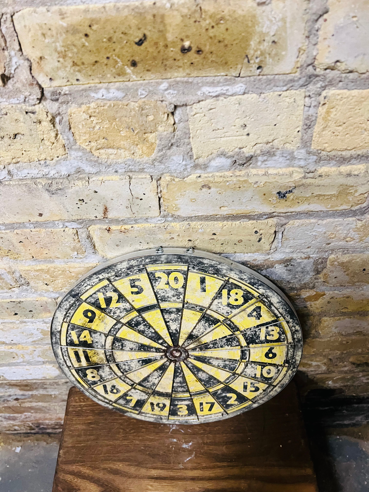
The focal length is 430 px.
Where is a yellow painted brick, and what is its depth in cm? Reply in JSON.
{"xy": [186, 236], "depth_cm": 48.0}
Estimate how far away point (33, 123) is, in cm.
40.1
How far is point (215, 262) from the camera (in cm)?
47.3
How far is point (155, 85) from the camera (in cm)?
38.2
